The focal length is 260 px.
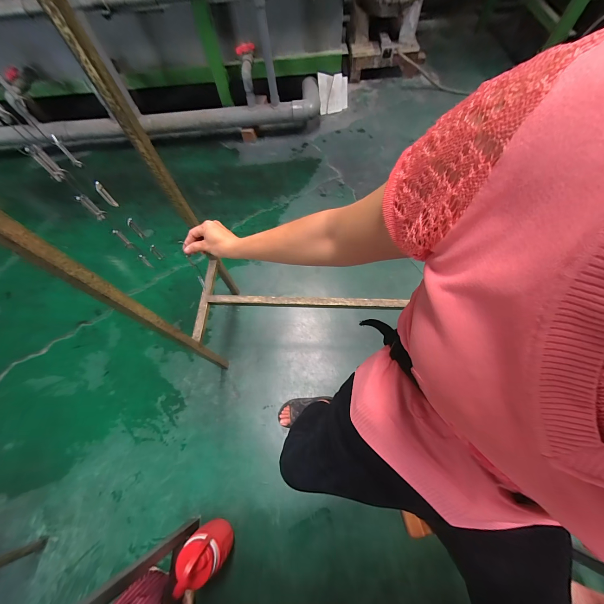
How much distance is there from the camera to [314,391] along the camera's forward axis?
1.121m

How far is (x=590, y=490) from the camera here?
15.6 cm

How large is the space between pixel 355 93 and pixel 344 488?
2.578 metres

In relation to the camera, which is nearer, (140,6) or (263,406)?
(263,406)

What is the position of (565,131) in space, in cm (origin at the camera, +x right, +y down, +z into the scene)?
(12.3, -8.0, 12.2)

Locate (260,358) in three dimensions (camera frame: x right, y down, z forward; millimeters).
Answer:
(-191, 257, 1184)

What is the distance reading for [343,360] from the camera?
1.171 meters

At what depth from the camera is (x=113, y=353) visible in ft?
4.113

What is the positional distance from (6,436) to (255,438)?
107.5cm

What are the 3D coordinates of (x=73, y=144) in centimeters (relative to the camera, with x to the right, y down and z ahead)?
(-166.2, -114.5, 189.6)

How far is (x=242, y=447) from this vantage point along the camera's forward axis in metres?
1.042

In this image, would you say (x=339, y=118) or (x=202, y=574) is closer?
(x=202, y=574)

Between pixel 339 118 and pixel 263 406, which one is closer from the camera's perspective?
pixel 263 406

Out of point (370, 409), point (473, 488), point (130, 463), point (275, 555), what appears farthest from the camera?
point (130, 463)

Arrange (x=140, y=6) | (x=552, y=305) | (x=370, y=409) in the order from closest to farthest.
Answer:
(x=552, y=305)
(x=370, y=409)
(x=140, y=6)

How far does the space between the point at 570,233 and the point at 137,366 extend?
57.70 inches

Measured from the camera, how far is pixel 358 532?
923mm

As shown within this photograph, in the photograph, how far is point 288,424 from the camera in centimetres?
104.8

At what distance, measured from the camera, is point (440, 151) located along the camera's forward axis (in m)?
0.170

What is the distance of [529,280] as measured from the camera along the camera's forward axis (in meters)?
0.143

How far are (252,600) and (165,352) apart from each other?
95.8cm

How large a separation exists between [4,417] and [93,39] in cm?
208.9

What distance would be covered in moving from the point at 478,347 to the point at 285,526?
1087 millimetres
